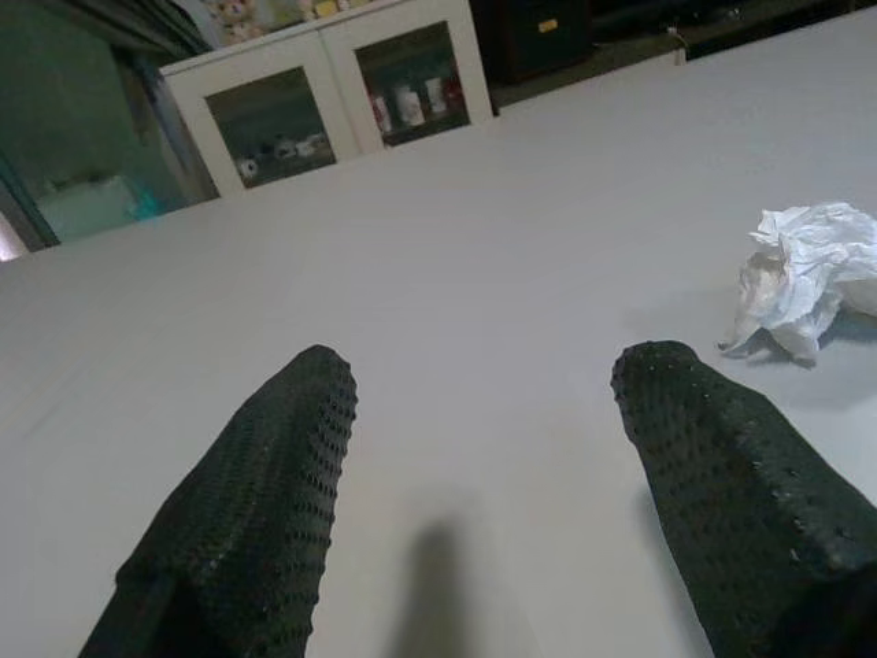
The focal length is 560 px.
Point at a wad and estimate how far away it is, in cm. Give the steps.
Pixel: (805, 274)
Endpoints: (792, 356), (820, 205)
Span in the image = √((820 − 792)² + (356 − 205)²) = 154 px
True span ≈ 4.7 cm
Depth = focal length × true span / span in the image = 560 × 4.7 / 154 = 17.1 cm
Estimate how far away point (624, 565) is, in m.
0.13
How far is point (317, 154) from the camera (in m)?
1.16
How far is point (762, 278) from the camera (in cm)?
17.4
